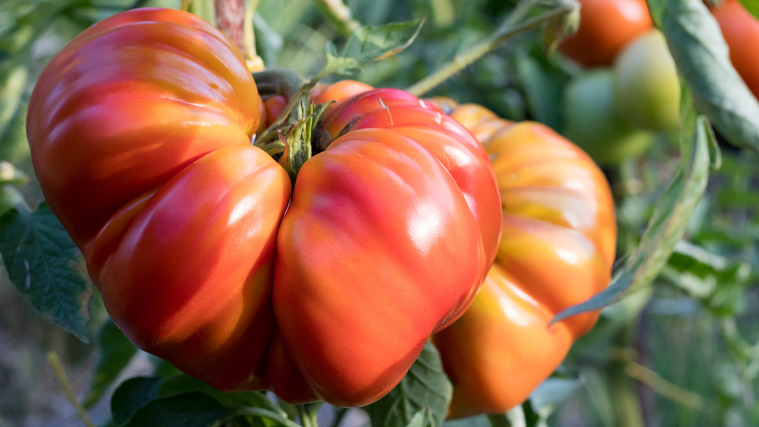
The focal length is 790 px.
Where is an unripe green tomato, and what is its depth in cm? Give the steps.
Pixel: (647, 84)
Endpoints: (642, 35), (653, 130)
Size in the image = √((653 - 642)² + (130 - 35)²) = 96 px
Actual size ≈ 4.6 cm
Distance = focal length · actual size / size in the image = 790 · 4.6 / 96 = 37.9 cm
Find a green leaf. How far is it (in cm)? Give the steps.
Pixel: (659, 226)
Endpoints: (555, 321), (712, 134)
Size in the image = √((712 - 555)² + (321 - 134)²) = 244 px
Actual size ≈ 7.0 cm
Distance = focal length · actual size / size in the image = 790 · 7.0 / 244 = 22.7 cm
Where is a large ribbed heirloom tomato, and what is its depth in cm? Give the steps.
Pixel: (244, 221)
Endpoints: (31, 107), (464, 308)
Size in the image = √((464 - 31)² + (308 - 107)²) = 477 px
Actual size ≈ 12.0 cm
Distance = focal length · actual size / size in the image = 790 · 12.0 / 477 = 19.9 cm
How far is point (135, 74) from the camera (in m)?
0.203
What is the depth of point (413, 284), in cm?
19.0
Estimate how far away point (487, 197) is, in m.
0.215
